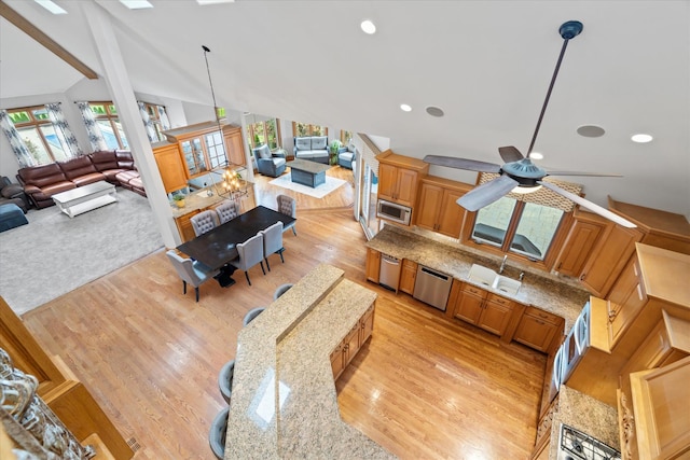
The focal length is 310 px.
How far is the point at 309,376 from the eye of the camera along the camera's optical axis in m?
3.34

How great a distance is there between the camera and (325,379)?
331 centimetres

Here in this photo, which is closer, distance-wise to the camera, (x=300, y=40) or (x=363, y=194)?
(x=300, y=40)

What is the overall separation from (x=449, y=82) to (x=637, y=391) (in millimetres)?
3019

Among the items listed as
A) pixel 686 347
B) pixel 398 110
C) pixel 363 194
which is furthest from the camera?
pixel 363 194

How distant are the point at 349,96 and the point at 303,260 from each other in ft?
12.5

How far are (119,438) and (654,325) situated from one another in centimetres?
401

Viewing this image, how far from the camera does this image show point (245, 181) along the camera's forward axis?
8.26 m

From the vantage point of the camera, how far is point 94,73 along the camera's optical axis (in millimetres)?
8141

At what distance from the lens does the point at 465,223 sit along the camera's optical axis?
5.06 meters

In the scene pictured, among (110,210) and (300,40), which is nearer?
(300,40)

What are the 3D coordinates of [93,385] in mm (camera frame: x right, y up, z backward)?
(-3466, -2138, -4289)

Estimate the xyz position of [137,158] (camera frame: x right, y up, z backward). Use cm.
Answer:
(-390, 134, -586)

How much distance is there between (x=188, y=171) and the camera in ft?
23.0

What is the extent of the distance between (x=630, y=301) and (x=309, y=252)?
5.43 m

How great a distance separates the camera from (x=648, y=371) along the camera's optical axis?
2.55 meters

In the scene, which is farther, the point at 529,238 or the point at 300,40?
the point at 529,238

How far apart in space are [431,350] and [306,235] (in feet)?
13.4

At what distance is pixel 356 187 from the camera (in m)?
7.98

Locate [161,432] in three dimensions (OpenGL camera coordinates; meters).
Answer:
(-2.25, -2.49, -3.82)

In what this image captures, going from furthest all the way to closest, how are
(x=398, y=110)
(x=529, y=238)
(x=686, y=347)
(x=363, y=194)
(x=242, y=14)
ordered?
(x=363, y=194) > (x=529, y=238) > (x=398, y=110) > (x=242, y=14) > (x=686, y=347)

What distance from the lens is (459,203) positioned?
223 cm

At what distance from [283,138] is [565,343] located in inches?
438
